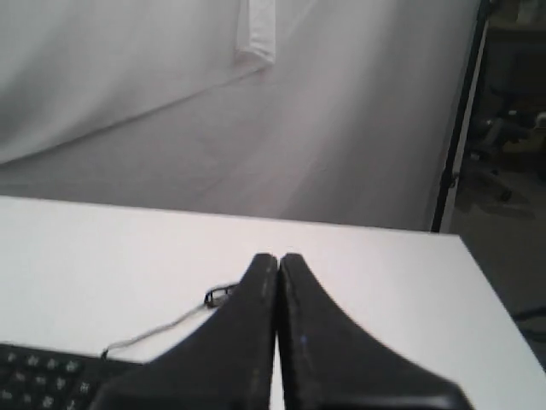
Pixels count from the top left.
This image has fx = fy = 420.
[request] Determine whether the spot at pixel <518, 262> or the spot at pixel <171, 196> is closer to the camera.
[reply] spot at pixel <171, 196>
[request] How much distance separates the camera from the spot at pixel <224, 79> (cm)? Digits only.
[reply] 109.3
[request] How far away from the viewer does the spot at pixel <513, 102> sit (cm)? Digits only.
[reply] 279.6
[request] Let me know the depth of the spot at pixel <235, 121>. (Unit: cm) Digits only.
[reply] 113.8
[request] Distance from the spot at pixel <171, 196> to the spot at pixel <235, 121> (cm)? Digits only.
[reply] 29.8
[request] the camera and the spot at pixel <387, 168> more than 60 centimetres apart?
[reply] Yes
